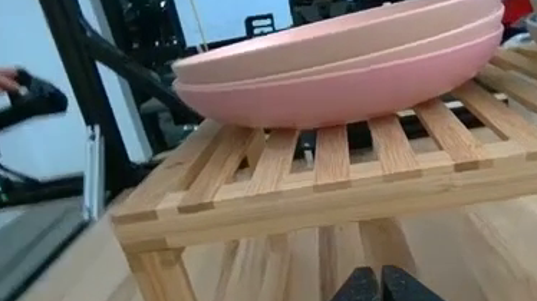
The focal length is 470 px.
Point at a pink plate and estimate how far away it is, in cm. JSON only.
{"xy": [348, 96], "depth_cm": 20.5}
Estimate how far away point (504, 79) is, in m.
0.28
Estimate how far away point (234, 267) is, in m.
0.48
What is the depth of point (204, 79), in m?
0.23
